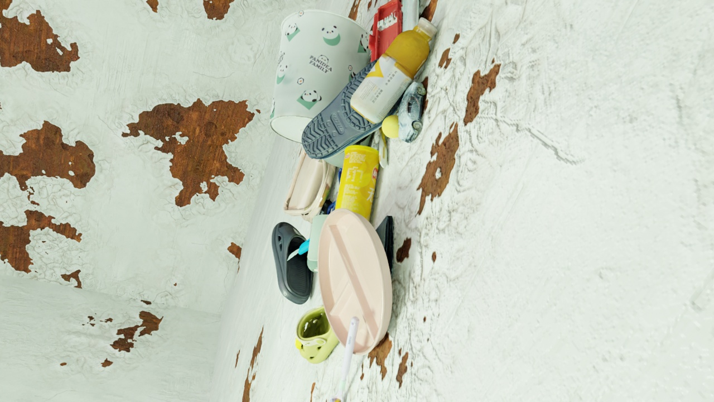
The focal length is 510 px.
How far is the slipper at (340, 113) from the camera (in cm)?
98.8
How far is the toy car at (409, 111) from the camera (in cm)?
84.5
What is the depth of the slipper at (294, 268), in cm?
129.1
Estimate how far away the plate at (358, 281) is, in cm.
80.8
